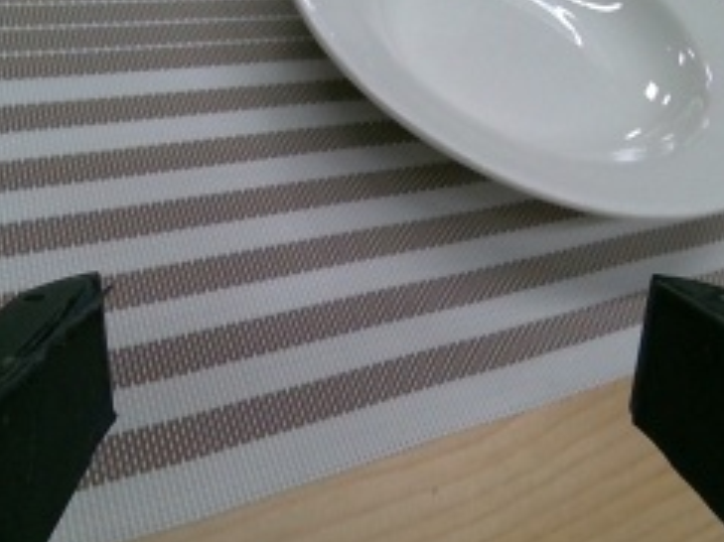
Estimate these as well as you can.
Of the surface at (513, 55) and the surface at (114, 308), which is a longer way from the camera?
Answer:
The surface at (513, 55) is deeper.
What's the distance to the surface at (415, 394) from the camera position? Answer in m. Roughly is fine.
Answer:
0.19 metres, roughly.
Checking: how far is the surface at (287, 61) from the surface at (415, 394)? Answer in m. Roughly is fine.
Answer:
roughly 0.14 metres
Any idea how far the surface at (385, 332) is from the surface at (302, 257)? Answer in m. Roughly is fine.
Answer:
Around 0.03 metres, point to point.
